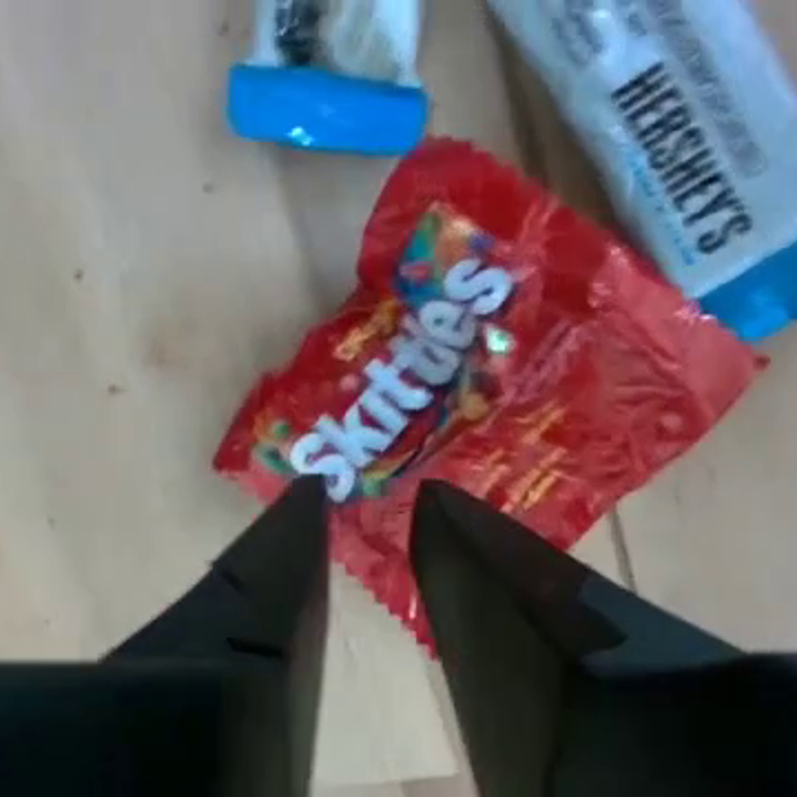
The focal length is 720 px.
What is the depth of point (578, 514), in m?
0.118
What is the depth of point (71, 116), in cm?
14.0
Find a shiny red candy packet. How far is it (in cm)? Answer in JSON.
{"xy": [516, 373], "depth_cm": 11.3}
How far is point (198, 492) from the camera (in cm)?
15.5
